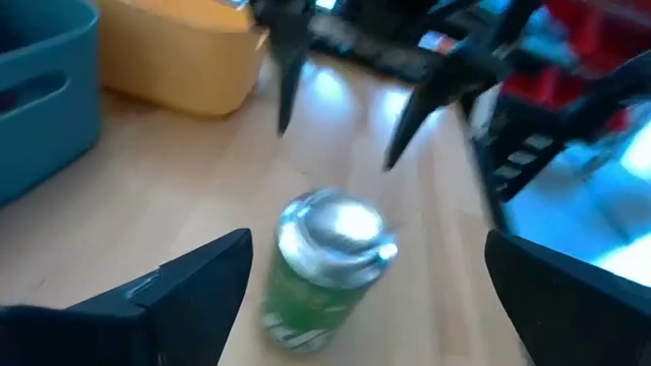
Is point (632, 203) nearer to the point the photo was taken from than point (258, 198)? (yes/no)
No.
How far is point (540, 345) from me, looking through this camera, in mm? A rough figure will do.
80 millimeters.
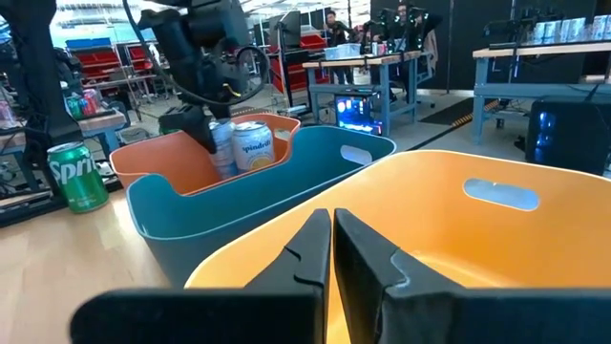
Is point (413, 38) nearer to the point the photo was taken from than point (50, 306)? (yes/no)
No.
How far is point (379, 83) from me, looking through this camera, in mm? A rough figure will do.
3491 millimeters.
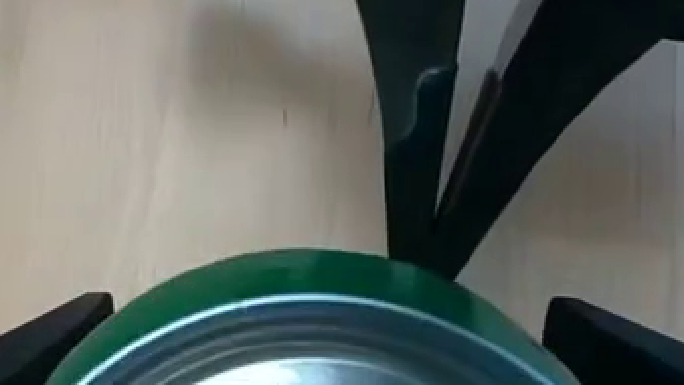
Is point (89, 44) nearer to the point the photo was taken from than point (143, 372)? (yes/no)
No.
How far is point (412, 360) from me, looking through this camera, in mm? A rough figure will do.
66 millimeters.
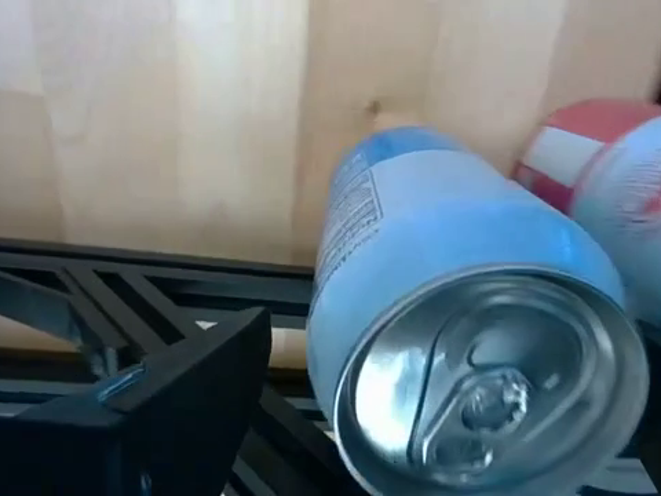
Is point (424, 376) nearer to the point the photo was taken from than point (529, 87)? (yes/no)
Yes.
How far is point (515, 254) from me, looking through this camera, in mm? A rough figure will do.
68 millimeters.
